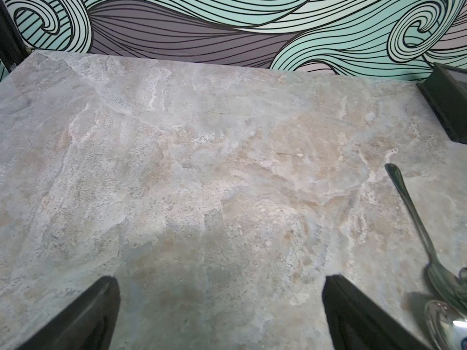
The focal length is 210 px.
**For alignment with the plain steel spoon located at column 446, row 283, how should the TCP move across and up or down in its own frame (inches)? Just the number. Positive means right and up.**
7.7, -3.2

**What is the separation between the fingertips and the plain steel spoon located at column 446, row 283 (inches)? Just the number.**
8.6

